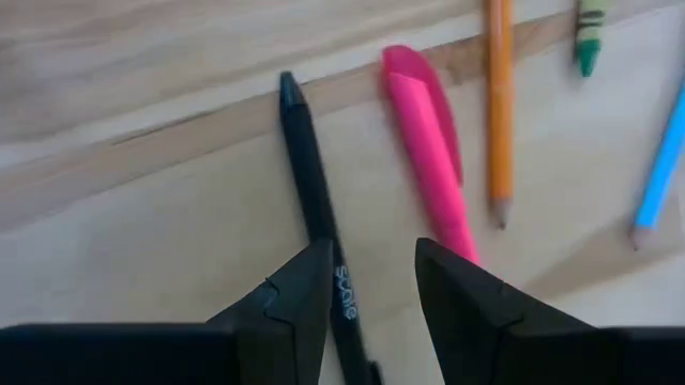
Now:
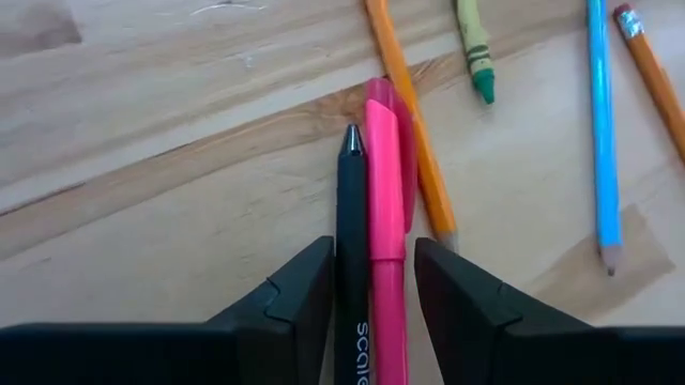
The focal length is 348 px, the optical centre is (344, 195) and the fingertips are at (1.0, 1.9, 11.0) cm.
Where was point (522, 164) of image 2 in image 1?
[586, 142]
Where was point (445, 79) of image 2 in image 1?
[550, 43]
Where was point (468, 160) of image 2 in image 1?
[543, 131]
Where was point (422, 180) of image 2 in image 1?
[492, 145]
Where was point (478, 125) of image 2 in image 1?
[567, 96]
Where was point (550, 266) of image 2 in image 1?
[580, 238]
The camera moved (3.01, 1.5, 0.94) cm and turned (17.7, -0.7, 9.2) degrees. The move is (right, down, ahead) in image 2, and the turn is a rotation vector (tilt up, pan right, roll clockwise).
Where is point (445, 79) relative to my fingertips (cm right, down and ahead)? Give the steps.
Same point in image 1: (550, 43)
Lens distortion: small
Without the rotation = (550, 43) rotated by (-17.7, 0.7, -9.2) degrees = (520, 130)
Shift in x = 520 - 445 = 75 px
Pixels from centre = 520 - 344 = 176 px
Depth = (focal length * move right - pixels from centre * move ahead) / shift = (348 * 3.01 - 176 * 0.94) / 75 = (1047.48 - 165.44) / 75 = 882.04 / 75 = 11.8 cm
Right of the camera = (x - centre x) * depth / focal length = (445 - 344) * 11.8 / 348 = 3.4 cm
Down from the camera = (y - centre y) * depth / focal length = (79 - 195) * 11.8 / 348 = -3.9 cm
From the fingertips = (right, down, depth) - fingertips = (3.4, -3.9, 11.8) - (1.0, 1.9, 11.0) = (2.4, -5.8, 0.8) cm
Would the fingertips close on that exact spot? no
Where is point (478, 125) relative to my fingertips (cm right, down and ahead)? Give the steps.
Same point in image 1: (567, 96)
Lens distortion: small
Without the rotation = (567, 96) rotated by (-17.7, 0.7, -9.2) degrees = (552, 173)
Shift in x = 552 - 478 = 74 px
Pixels from centre = 552 - 344 = 208 px
Depth = (focal length * move right - pixels from centre * move ahead) / shift = (348 * 3.01 - 208 * 0.94) / 74 = (1047.48 - 195.52) / 74 = 851.96 / 74 = 11.5 cm
Right of the camera = (x - centre x) * depth / focal length = (478 - 344) * 11.5 / 348 = 4.4 cm
Down from the camera = (y - centre y) * depth / focal length = (125 - 195) * 11.5 / 348 = -2.3 cm
From the fingertips = (right, down, depth) - fingertips = (4.4, -2.3, 11.5) - (1.0, 1.9, 11.0) = (3.4, -4.2, 0.5) cm
Would the fingertips close on that exact spot? no
